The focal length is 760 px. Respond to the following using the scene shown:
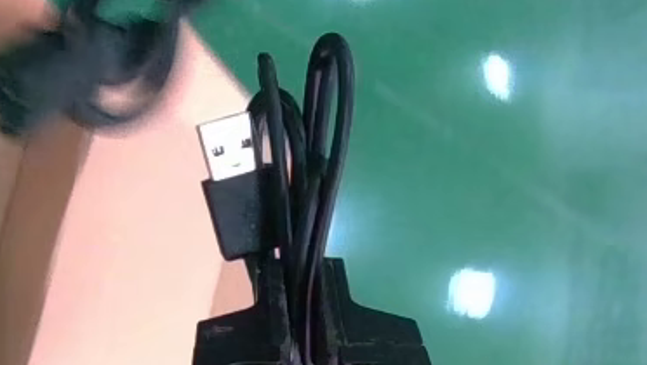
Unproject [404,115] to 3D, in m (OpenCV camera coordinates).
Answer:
(0.076, -0.062, 0.755)

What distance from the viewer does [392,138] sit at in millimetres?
735

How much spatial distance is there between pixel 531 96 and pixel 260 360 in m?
0.90

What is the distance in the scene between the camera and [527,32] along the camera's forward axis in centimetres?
97.3

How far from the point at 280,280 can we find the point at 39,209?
307 mm

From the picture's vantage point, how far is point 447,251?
80.0 centimetres

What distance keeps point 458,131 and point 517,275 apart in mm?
206

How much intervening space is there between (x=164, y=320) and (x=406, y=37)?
40.0 cm

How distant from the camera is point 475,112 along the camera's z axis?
0.86 meters

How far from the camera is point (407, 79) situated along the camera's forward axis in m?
0.76

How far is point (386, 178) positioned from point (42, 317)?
1.310 ft

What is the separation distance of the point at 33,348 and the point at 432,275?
46.7cm

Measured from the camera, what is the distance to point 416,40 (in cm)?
77.9

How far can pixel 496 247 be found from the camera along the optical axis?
884 mm

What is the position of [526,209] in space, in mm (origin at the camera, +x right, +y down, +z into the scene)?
(243, 35, 946)

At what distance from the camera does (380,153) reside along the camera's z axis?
0.72m

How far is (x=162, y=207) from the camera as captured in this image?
1.647 feet

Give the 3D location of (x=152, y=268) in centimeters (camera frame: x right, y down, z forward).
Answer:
(-11.3, 5.7, 49.0)
